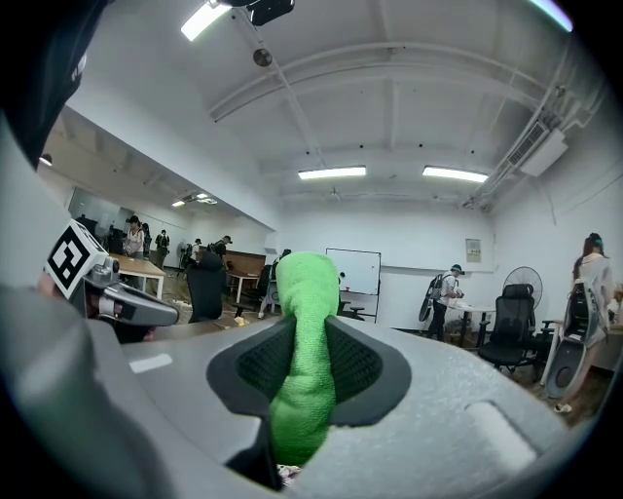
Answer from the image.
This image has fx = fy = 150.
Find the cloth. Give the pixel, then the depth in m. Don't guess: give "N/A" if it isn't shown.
(304,362), 0.08m

